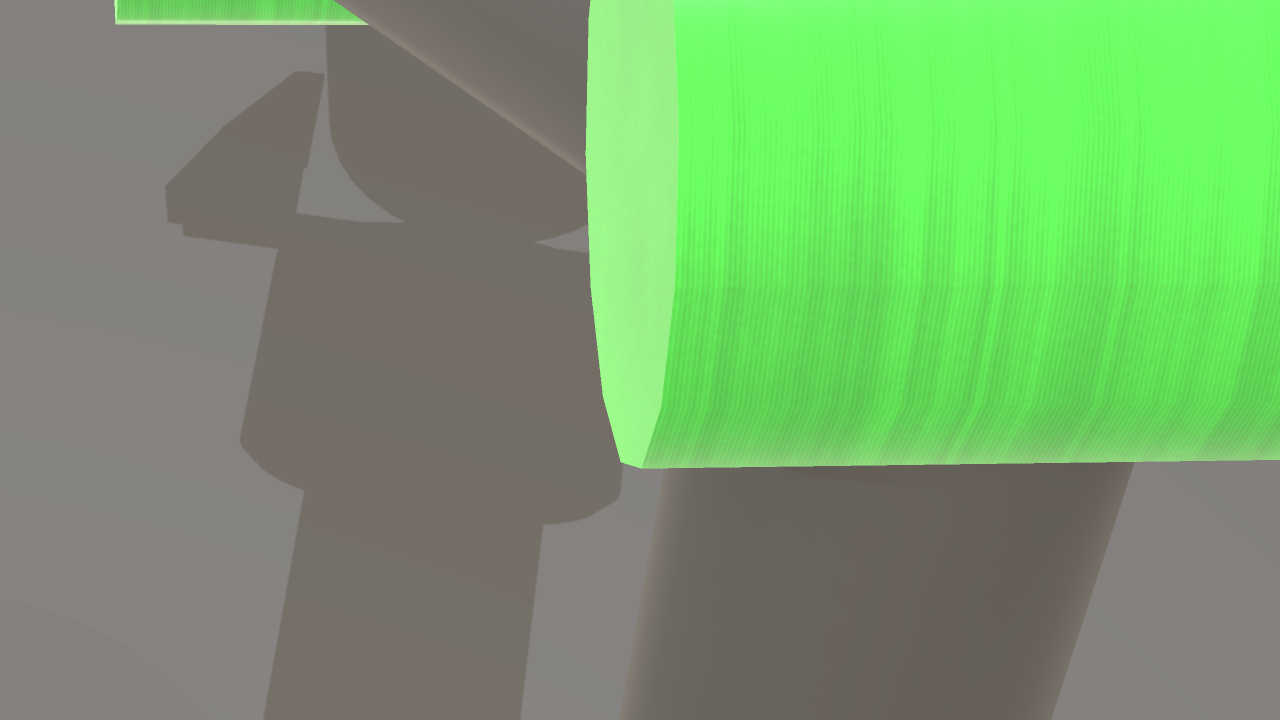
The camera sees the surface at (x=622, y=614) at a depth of 36.3in.
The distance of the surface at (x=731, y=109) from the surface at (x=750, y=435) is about 1.5in.
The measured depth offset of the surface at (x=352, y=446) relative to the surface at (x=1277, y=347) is 20.9in.
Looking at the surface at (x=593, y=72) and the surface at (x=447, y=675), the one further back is the surface at (x=447, y=675).
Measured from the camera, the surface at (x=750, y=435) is 16.4in away.
